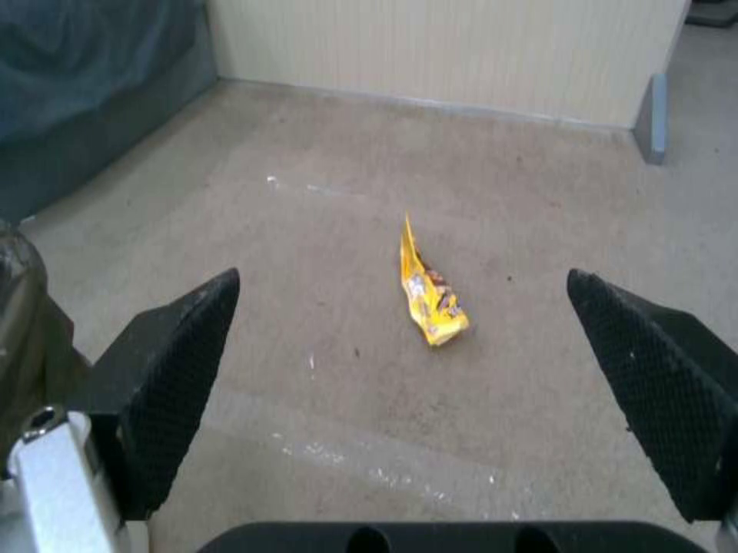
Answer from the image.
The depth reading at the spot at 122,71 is 86 cm.
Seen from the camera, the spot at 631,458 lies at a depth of 46 cm.
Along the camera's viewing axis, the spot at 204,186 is 85 cm out.
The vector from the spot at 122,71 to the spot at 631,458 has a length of 111 cm.
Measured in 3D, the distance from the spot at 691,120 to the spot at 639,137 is 25 cm.
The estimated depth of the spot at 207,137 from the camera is 100 cm.
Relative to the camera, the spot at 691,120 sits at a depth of 105 cm.
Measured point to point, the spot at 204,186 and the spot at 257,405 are 50 cm apart.
